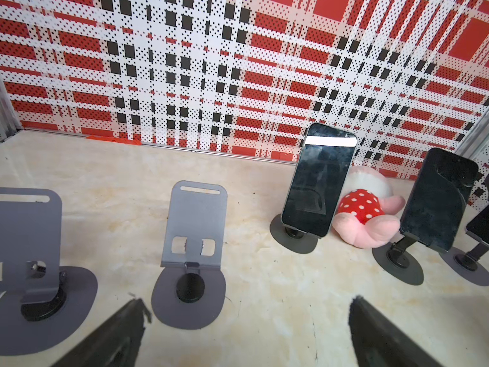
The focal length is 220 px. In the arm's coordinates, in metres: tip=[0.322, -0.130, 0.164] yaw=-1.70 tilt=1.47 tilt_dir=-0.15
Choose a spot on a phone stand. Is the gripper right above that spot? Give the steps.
Phone stand: at (13, 231)
Spot straight below the gripper: below the image
Gap right in the image ≈ -0.176 m
Gap up in the image ≈ 0.077 m
Image right, in the arm's axes = (cos(yaw), sin(yaw)) = (cos(-1.70), sin(-1.70)) = (-0.129, -0.992)
Image up, in the arm's axes = (-sin(yaw), cos(yaw)) = (0.992, -0.129)
Move = gap right · image right + gap up · image up = -0.176 · (-0.129, -0.992) + 0.077 · (0.992, -0.129) = (0.099, 0.165) m
Target = tip + move = (0.322, -0.130) + (0.099, 0.165) = (0.421, 0.035) m
Distance to move = √(0.099² + 0.165²) = 0.192 m
Lined up (within 0.02 m)? 0.192 ≥ 0.02, so no
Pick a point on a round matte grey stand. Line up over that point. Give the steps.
Round matte grey stand: at (302, 245)
Spot straight below the gripper: below the image
Gap right in the image ≈ 0.127 m
Gap up in the image ≈ 0.198 m
Image right, in the arm's axes = (cos(yaw), sin(yaw)) = (cos(-1.70), sin(-1.70)) = (-0.129, -0.992)
Image up, in the arm's axes = (-sin(yaw), cos(yaw)) = (0.992, -0.129)
Move = gap right · image right + gap up · image up = 0.127 · (-0.129, -0.992) + 0.198 · (0.992, -0.129) = (0.180, -0.152) m
Target = tip + move = (0.322, -0.130) + (0.180, -0.152) = (0.502, -0.282) m
Distance to move = √(0.180² + (-0.152)²) = 0.236 m
Already lined up (within 0.02 m)? 0.236 ≥ 0.02, so no
